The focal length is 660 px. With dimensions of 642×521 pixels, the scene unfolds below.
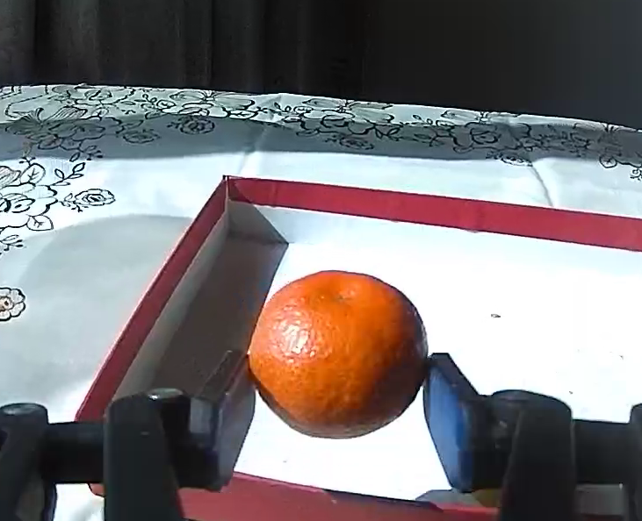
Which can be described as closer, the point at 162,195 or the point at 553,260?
the point at 553,260

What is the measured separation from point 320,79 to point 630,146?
0.780 metres

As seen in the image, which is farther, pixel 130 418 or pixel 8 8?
pixel 8 8

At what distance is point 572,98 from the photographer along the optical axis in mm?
1176

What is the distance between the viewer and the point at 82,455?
97 millimetres

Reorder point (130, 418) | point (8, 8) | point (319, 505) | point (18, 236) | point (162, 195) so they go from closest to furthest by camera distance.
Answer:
point (130, 418) → point (319, 505) → point (18, 236) → point (162, 195) → point (8, 8)

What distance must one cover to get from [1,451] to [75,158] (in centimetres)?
37.4

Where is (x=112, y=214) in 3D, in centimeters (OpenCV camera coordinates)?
(-12.0, -2.5, 36.3)

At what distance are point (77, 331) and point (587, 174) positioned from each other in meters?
0.367

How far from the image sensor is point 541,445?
0.086m

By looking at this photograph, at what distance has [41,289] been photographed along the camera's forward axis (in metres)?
0.296

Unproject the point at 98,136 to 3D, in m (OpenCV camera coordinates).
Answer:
(-0.162, -0.088, 0.450)

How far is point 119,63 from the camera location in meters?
0.700

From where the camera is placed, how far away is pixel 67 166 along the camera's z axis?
415 mm

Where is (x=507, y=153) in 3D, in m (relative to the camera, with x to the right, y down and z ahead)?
(0.142, -0.081, 0.483)

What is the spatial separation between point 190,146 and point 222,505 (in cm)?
31.3

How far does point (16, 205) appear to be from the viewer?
0.367 meters

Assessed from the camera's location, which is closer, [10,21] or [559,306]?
[559,306]

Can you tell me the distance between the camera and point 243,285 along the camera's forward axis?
1.019 feet

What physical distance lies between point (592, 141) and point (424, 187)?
20.6 cm

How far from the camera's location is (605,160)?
0.484 metres

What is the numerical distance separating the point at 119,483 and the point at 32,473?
0.56 inches

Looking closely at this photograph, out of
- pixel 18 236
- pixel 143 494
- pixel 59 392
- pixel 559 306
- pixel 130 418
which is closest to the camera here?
pixel 143 494
